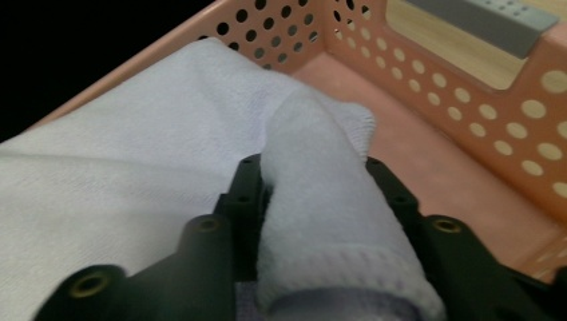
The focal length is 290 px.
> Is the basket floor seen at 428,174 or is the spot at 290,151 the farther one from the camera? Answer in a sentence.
The basket floor seen at 428,174 is the farther one.
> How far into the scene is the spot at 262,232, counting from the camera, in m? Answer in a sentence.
It's 0.072 metres away.
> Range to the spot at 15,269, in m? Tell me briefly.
0.098 metres.
